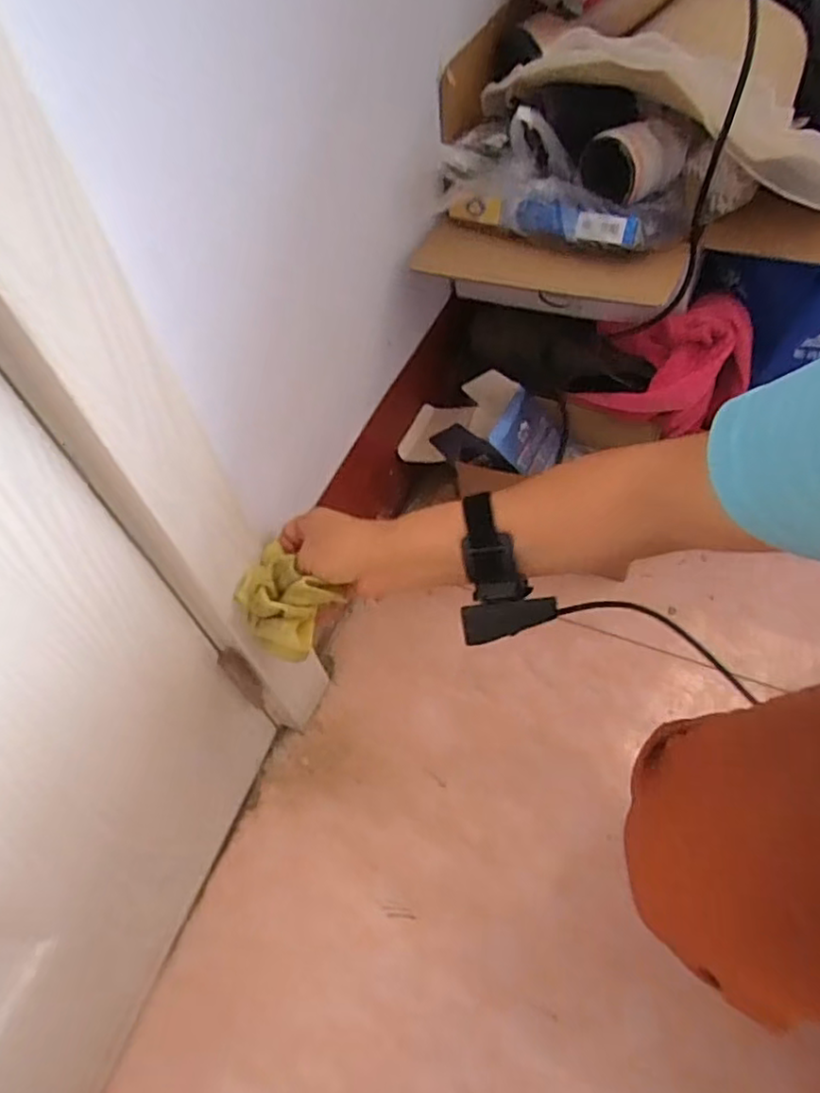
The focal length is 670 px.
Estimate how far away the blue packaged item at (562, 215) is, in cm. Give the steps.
Opposite edges: (446, 196), (680, 236)
Actual span: about 22.5 cm
Span in pixels = sqrt((680 - 446)^2 + (236 - 196)^2) = 237 px
Distance = focal length * actual span / span in pixels = 670 * 22.5 / 237 = 63.6 cm
